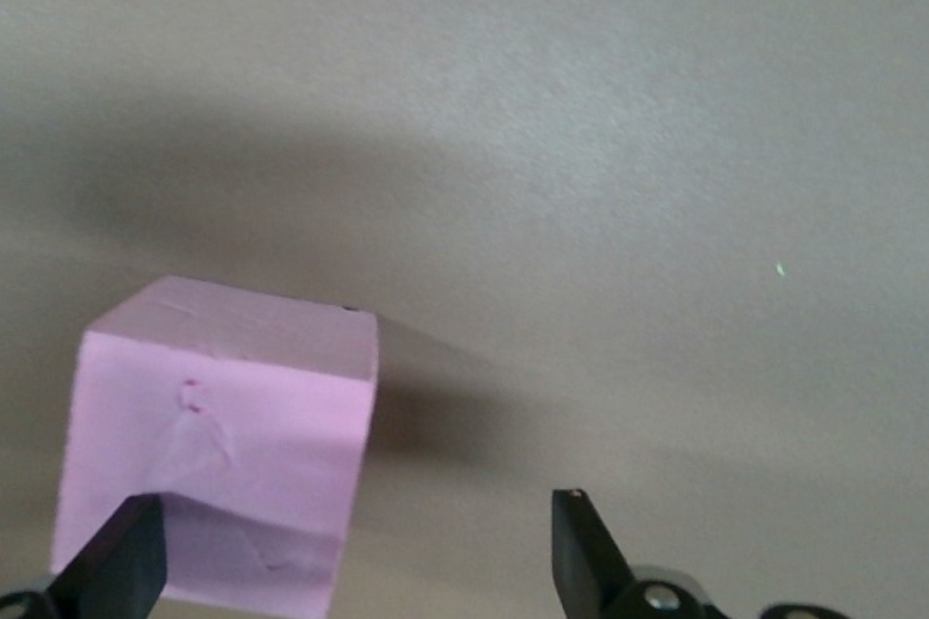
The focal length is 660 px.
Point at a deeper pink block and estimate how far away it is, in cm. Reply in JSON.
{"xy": [222, 401], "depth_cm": 13.8}
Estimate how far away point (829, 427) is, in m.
0.20
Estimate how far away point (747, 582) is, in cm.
21.3
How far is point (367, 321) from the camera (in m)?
0.19
